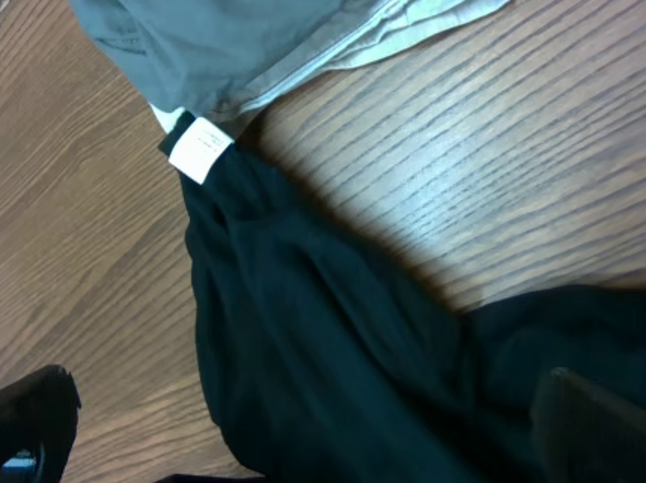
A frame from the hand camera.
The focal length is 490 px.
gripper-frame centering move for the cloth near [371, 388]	right by 4 centimeters and down by 15 centimeters
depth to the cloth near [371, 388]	30 centimeters
